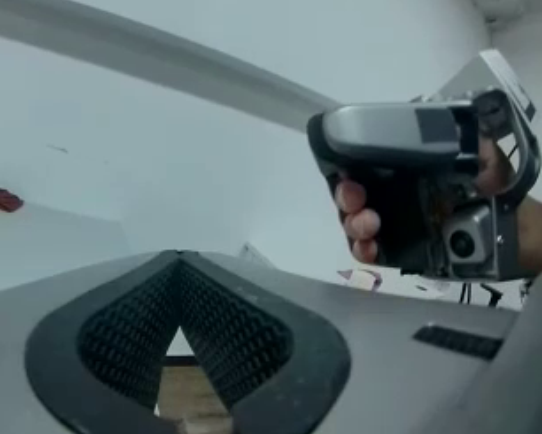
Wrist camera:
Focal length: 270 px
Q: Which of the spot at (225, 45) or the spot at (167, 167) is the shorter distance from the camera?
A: the spot at (225, 45)
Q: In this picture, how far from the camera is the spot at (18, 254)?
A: approx. 46.9cm
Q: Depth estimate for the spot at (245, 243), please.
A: approx. 114.9cm
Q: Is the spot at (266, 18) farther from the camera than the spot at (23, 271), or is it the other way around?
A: the spot at (266, 18)
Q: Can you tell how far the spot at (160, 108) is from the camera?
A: approx. 75.5cm
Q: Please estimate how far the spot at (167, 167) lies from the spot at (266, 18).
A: approx. 60.5cm
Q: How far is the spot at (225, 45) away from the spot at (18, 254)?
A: approx. 81.4cm
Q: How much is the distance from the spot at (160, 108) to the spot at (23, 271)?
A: approx. 61.7cm
